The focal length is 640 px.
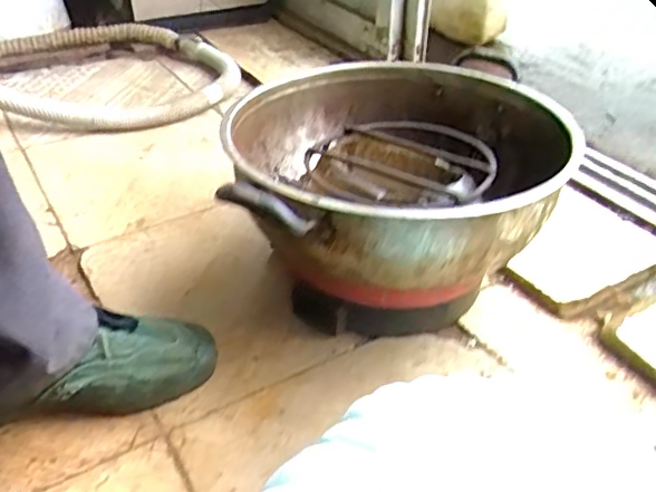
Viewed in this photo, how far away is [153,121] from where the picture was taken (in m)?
0.962

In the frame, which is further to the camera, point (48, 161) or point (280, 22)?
point (280, 22)

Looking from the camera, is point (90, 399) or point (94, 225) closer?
point (90, 399)

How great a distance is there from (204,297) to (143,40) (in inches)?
27.50

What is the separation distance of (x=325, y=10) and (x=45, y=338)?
0.838m

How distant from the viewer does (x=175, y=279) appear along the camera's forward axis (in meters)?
0.712

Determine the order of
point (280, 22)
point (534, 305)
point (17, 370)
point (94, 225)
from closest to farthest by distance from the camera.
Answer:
point (17, 370)
point (534, 305)
point (94, 225)
point (280, 22)

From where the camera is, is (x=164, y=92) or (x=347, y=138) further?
(x=164, y=92)

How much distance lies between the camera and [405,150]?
65.7 centimetres

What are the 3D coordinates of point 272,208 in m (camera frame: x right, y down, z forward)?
(-0.041, -0.028, 0.477)

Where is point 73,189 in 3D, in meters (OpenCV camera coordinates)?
(-0.339, -0.076, 0.846)

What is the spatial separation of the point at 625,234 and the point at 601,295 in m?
0.126

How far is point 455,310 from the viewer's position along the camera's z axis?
0.638 metres

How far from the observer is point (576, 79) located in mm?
933

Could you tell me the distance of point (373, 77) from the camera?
0.735 metres

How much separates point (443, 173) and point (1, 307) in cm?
41.2

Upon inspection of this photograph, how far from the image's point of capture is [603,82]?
0.923 meters

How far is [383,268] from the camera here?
52.6cm

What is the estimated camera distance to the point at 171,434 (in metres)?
0.540

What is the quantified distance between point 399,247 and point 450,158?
16.2cm

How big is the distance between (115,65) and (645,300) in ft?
3.145

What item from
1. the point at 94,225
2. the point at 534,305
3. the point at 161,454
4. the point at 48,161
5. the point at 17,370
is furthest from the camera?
the point at 48,161

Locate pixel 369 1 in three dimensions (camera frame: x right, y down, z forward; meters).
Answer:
(0.071, -0.416, 1.088)
